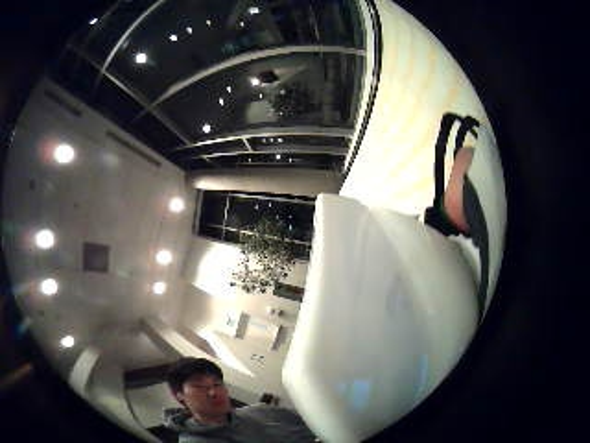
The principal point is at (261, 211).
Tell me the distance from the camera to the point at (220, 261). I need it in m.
3.69

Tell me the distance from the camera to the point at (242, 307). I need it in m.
3.21

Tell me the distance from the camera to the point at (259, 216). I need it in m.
3.88

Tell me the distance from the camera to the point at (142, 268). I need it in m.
2.71

